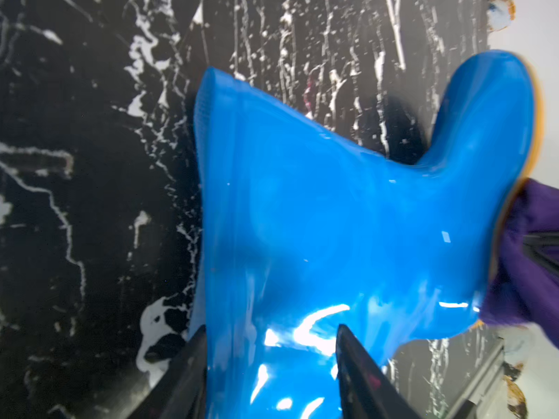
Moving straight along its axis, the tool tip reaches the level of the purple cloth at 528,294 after 5.4 cm.
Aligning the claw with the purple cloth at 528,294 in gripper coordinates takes 17.3 cm to the right and 3.5 cm down.
